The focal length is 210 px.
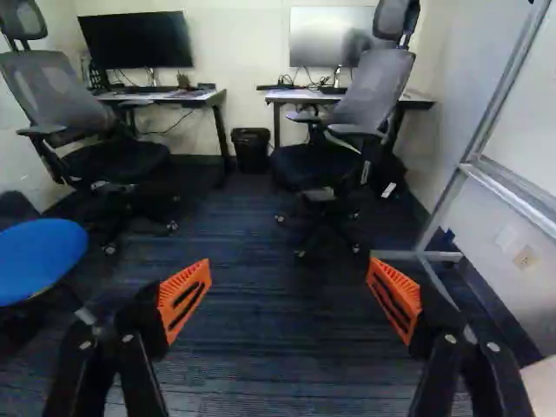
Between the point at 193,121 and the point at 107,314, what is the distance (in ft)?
6.127

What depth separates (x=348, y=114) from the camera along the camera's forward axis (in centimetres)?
108.8

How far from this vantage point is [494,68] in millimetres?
1011

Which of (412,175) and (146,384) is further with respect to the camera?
(412,175)

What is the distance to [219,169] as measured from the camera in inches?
87.53

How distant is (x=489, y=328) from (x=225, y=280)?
131.6 cm

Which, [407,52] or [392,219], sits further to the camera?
[392,219]

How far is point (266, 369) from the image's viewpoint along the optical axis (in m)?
0.826

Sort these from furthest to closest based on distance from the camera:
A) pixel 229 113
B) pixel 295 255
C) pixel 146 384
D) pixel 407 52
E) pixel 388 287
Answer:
pixel 229 113 > pixel 295 255 > pixel 407 52 > pixel 388 287 > pixel 146 384

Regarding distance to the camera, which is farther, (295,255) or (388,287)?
(295,255)

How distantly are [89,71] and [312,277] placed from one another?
258.6 centimetres

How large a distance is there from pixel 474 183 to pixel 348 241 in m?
0.765

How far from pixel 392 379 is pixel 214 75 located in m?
2.454

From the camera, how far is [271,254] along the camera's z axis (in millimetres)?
1299

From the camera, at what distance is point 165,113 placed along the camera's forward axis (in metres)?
2.079

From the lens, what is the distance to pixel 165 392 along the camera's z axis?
2.509 feet

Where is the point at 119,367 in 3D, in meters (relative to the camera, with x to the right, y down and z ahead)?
(-0.073, 0.066, 0.089)

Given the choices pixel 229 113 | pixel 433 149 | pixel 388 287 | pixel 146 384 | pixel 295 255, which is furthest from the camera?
pixel 229 113

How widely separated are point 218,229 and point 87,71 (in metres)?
1.915

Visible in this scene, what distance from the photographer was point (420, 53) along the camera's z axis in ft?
5.389

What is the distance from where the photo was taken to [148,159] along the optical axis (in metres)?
1.215

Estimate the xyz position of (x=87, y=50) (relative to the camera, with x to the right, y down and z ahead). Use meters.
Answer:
(-1.753, -1.472, 1.740)

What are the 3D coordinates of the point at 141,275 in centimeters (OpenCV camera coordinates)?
(-82.1, 33.3, 116.3)
